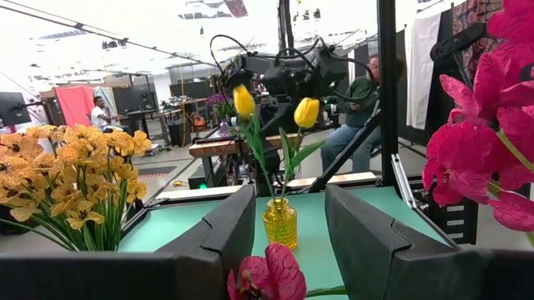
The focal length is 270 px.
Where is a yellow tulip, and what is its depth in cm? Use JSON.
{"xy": [306, 112], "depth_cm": 45.4}
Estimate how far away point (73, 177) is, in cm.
29.2
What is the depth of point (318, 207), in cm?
72.2
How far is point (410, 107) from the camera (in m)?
3.536
